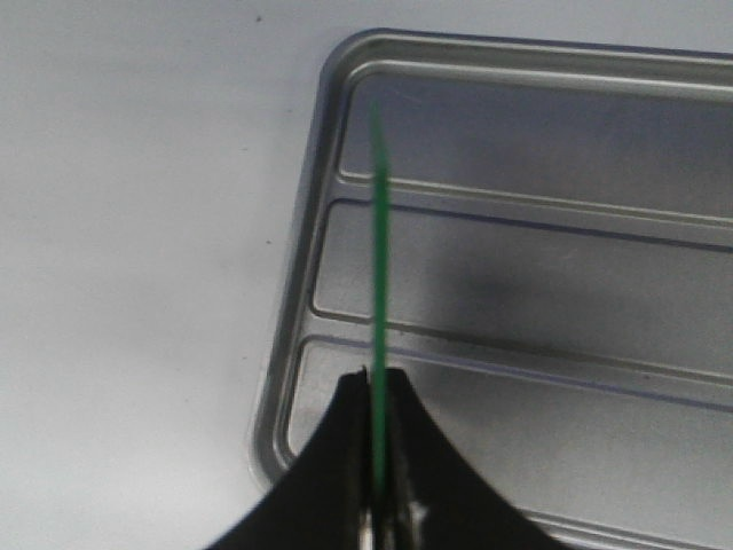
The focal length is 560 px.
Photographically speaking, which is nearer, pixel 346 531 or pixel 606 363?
pixel 346 531

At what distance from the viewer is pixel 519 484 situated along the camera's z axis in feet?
0.53

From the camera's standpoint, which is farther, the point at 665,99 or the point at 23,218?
the point at 23,218

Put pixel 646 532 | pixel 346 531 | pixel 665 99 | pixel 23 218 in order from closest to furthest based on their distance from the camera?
pixel 346 531 < pixel 646 532 < pixel 665 99 < pixel 23 218

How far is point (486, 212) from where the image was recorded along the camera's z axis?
0.580 feet

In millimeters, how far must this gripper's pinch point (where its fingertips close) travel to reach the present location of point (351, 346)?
59

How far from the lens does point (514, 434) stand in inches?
6.42

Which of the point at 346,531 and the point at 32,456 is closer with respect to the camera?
the point at 346,531

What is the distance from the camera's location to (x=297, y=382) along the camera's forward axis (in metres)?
0.17

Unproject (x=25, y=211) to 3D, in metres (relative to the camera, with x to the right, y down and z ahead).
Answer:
(-0.120, -0.018, 0.202)

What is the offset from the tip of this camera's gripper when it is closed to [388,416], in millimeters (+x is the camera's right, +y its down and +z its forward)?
(1, -6, -23)

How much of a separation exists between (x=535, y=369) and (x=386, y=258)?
5.5 cm

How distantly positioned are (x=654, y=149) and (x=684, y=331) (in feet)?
0.18

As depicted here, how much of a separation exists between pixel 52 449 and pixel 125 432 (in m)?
0.03

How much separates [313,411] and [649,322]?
10.2 centimetres

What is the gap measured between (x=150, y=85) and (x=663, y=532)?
0.21 metres

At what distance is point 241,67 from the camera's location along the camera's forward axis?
0.20 m

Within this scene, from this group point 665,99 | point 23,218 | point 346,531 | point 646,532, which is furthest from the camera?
point 23,218

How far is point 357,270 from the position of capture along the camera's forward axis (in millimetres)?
179

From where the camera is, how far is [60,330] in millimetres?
191

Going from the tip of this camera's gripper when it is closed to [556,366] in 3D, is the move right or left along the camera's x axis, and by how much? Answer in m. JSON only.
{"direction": "right", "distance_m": 0.053}

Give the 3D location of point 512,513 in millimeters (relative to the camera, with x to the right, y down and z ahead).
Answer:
(18, 30, 68)

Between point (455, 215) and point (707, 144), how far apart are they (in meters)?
0.08

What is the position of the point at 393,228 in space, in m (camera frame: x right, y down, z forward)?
(0.010, -0.011, 0.180)

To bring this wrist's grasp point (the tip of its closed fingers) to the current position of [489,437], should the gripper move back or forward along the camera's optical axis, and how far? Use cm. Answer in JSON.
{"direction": "forward", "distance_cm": 4.7}

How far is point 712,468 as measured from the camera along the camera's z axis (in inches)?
6.09

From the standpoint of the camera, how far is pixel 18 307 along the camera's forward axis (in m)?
0.20
